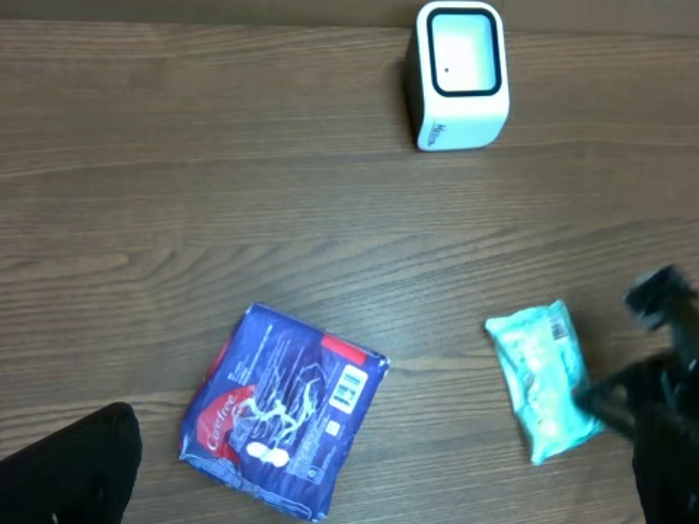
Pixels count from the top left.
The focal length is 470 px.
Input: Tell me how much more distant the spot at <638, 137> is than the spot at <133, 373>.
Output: 0.140 m.
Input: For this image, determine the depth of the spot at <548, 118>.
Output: 0.531 m.
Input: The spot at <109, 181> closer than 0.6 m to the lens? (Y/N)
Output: Y.
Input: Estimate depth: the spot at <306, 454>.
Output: 0.339 m.
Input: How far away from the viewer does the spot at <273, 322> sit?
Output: 0.370 m.
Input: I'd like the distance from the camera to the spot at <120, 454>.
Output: 0.091 m.
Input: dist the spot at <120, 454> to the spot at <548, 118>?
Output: 0.556 m.
